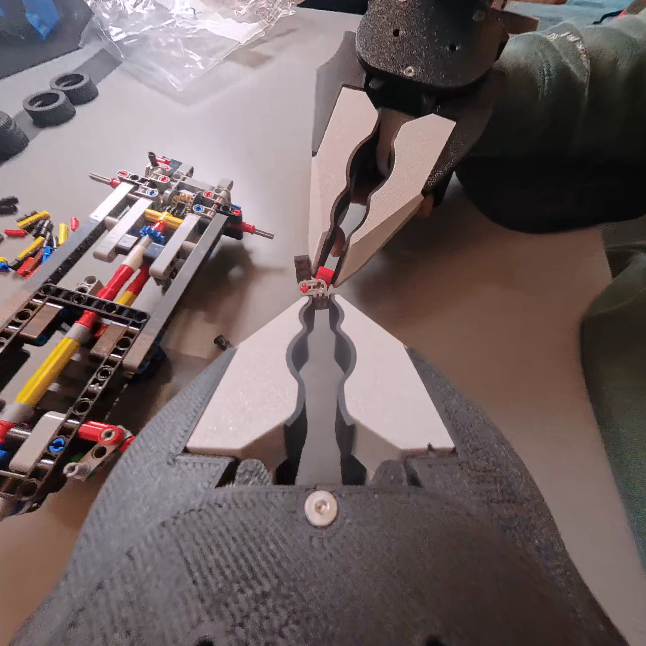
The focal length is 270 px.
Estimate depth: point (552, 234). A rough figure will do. ~24cm
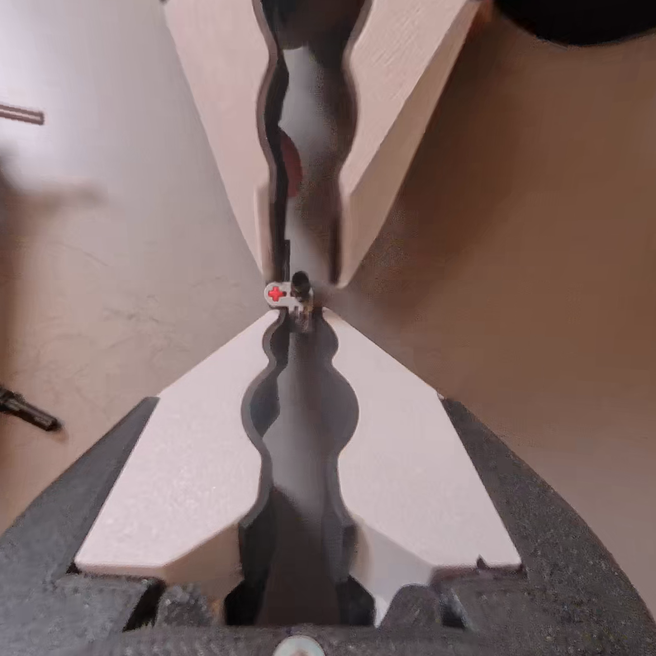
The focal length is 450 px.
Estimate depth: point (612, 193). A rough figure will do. ~20cm
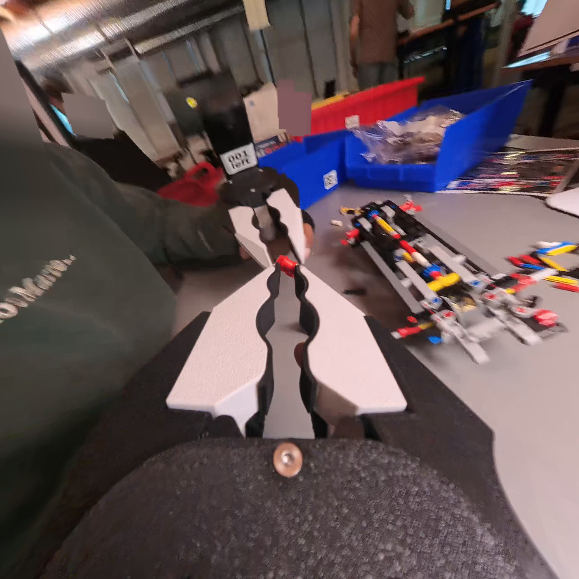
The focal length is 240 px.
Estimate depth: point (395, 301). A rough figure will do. ~26cm
